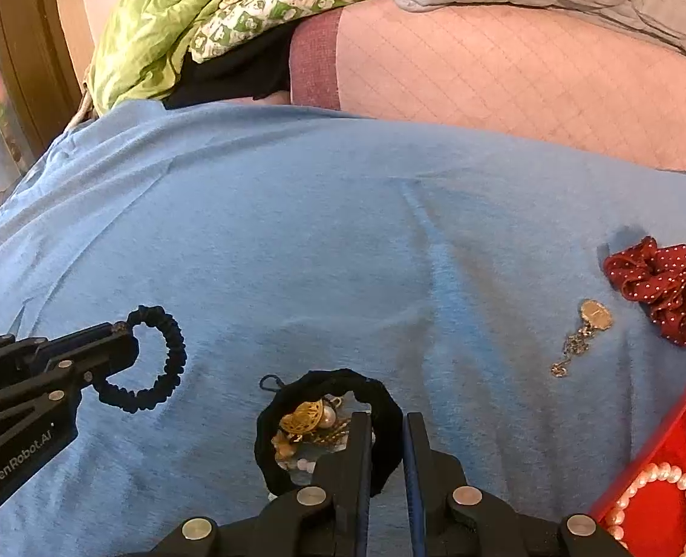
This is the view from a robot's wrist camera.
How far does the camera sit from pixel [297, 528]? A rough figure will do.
around 6 centimeters

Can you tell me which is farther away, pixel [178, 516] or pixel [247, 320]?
pixel [247, 320]

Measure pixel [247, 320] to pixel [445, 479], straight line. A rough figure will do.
around 18 centimeters

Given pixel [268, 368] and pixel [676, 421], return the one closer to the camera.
pixel [676, 421]

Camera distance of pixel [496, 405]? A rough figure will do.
around 17 centimeters

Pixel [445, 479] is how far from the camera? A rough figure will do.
around 8 centimeters

